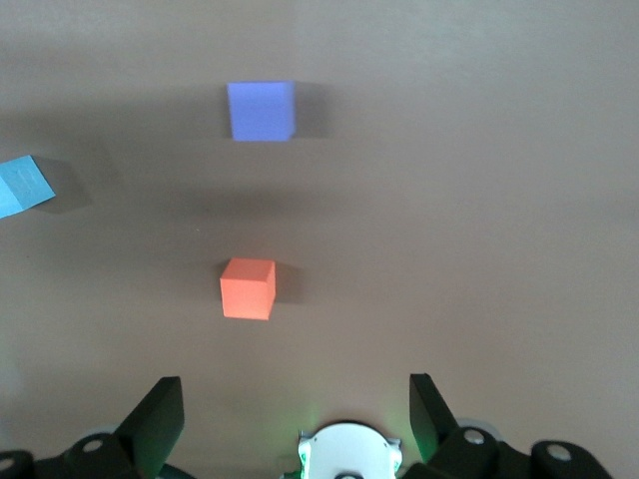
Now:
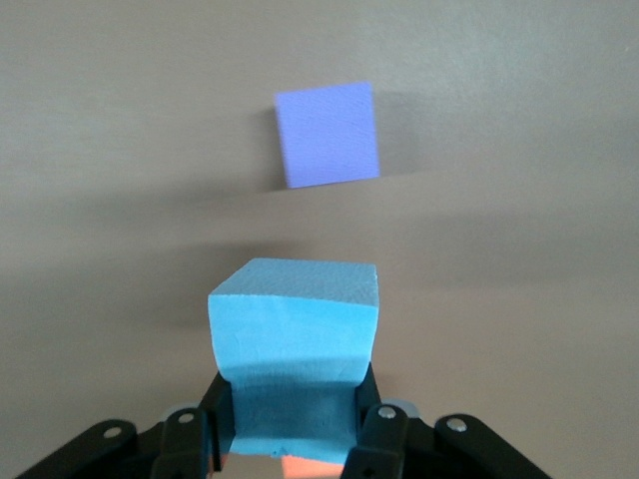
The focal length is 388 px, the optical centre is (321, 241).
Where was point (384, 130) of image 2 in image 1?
[306, 107]
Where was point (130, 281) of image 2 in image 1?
[143, 183]
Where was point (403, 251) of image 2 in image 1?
[314, 187]
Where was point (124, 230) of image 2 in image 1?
[141, 150]
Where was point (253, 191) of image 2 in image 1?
[222, 136]
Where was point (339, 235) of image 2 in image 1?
[274, 171]
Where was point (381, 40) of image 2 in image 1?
[307, 50]
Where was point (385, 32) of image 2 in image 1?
[310, 45]
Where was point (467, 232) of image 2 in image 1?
[355, 180]
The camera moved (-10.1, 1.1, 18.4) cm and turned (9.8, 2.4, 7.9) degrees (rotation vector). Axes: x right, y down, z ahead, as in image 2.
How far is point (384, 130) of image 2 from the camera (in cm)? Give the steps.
Match in image 1: (306, 107)
Lens distortion: small
Corrected for the turn = (306, 107) rotated by (-9.8, -2.4, -7.9) degrees = (278, 182)
Disparity in x = 278 - 384 = -106 px
Pixels from centre = 278 - 321 = -43 px
Depth = (focal length * move right - pixels from centre * move ahead) / disparity = (388 * (-10.1) - (-43) * 18.4) / (-106) = (-3918.8 - (-791.2)) / (-106) = -3127.6 / (-106) = 29.5 cm
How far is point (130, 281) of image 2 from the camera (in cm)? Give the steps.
Match in image 1: (143, 183)
Lens distortion: small
Corrected for the turn = (143, 183) rotated by (-9.8, -2.4, -7.9) degrees = (122, 276)
Disparity in x = 122 - 130 = -8 px, too small to triangulate
Depth: about 32.6 cm
